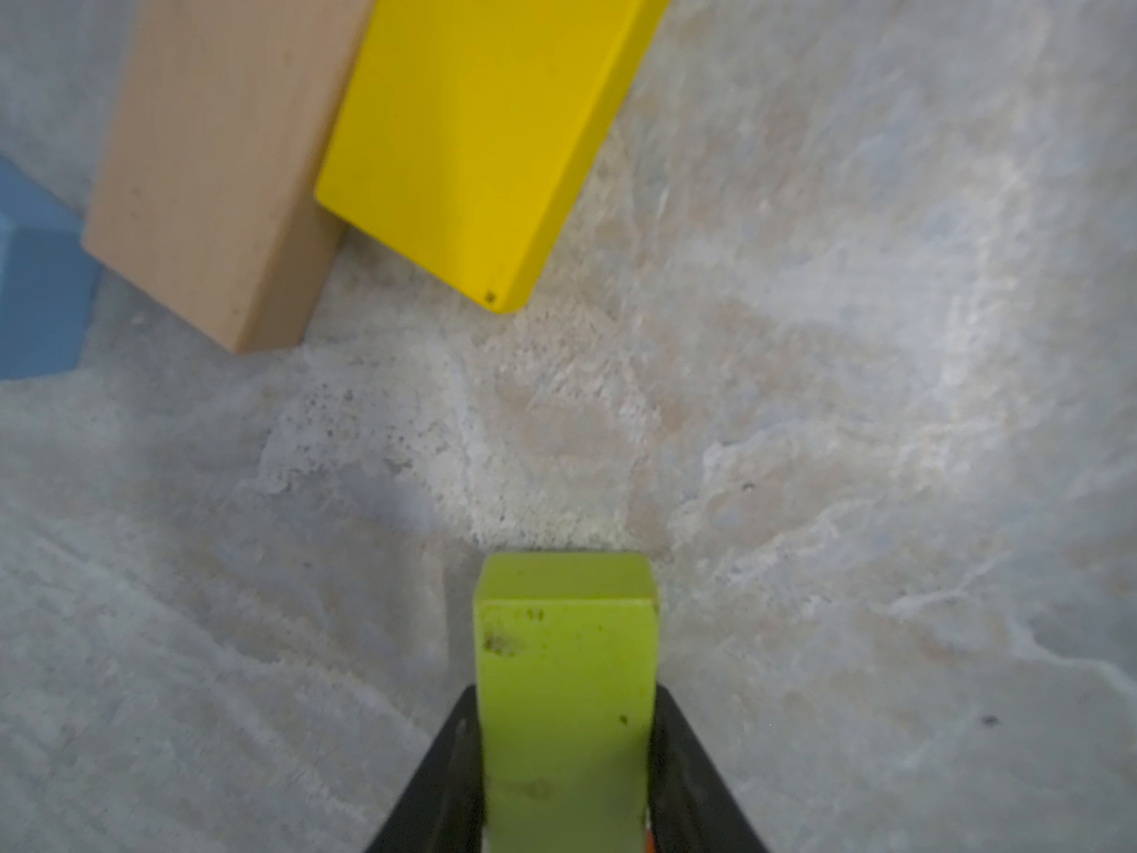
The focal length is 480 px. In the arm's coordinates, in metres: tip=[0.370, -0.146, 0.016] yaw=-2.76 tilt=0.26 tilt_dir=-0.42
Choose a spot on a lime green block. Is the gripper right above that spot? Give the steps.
Lime green block: at (563, 648)
Going straight down, the gripper lands at: (568, 704)
Error right in the image ≈ 0.002 m
Error up in the image ≈ 0.024 m
Image right, in the arm's axes = (cos(yaw), sin(yaw)) = (cos(-2.76), sin(-2.76)) = (-0.928, -0.372)
Image up, in the arm's axes = (-sin(yaw), cos(yaw)) = (0.372, -0.928)
Move = error right × image right + error up × image up = 0.002 × (-0.928, -0.372) + 0.024 × (0.372, -0.928) = (0.007, -0.023) m
Target = tip + move = (0.370, -0.146) + (0.007, -0.023) = (0.377, -0.169) m
Length of the move = √(0.007² + (-0.023)²) = 0.024 m
Lined up (within 0.02 m)? 0.024 ≥ 0.02, so no
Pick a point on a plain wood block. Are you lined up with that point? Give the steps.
Plain wood block: at (213, 171)
Going straight down, the gripper lands at: (568, 704)
Error right in the image ≈ -0.048 m
Error up in the image ≈ 0.090 m
Image right, in the arm's axes = (cos(yaw), sin(yaw)) = (cos(-2.76), sin(-2.76)) = (-0.928, -0.372)
Image up, in the arm's axes = (-sin(yaw), cos(yaw)) = (0.372, -0.928)
Move = error right × image right + error up × image up = -0.048 × (-0.928, -0.372) + 0.090 × (0.372, -0.928) = (0.078, -0.066) m
Target = tip + move = (0.370, -0.146) + (0.078, -0.066) = (0.448, -0.212) m
Length of the move = √(0.078² + (-0.066)²) = 0.102 m
Lined up (within 0.02 m)? 0.102 ≥ 0.02, so no
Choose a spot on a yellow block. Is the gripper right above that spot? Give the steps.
Yellow block: at (477, 142)
Going straight down, the gripper lands at: (568, 704)
Error right in the image ≈ -0.009 m
Error up in the image ≈ 0.092 m
Image right, in the arm's axes = (cos(yaw), sin(yaw)) = (cos(-2.76), sin(-2.76)) = (-0.928, -0.372)
Image up, in the arm's axes = (-sin(yaw), cos(yaw)) = (0.372, -0.928)
Move = error right × image right + error up × image up = -0.009 × (-0.928, -0.372) + 0.092 × (0.372, -0.928) = (0.043, -0.082) m
Target = tip + move = (0.370, -0.146) + (0.043, -0.082) = (0.413, -0.228) m
Length of the move = √(0.043² + (-0.082)²) = 0.093 m
Lined up (within 0.02 m)? 0.093 ≥ 0.02, so no
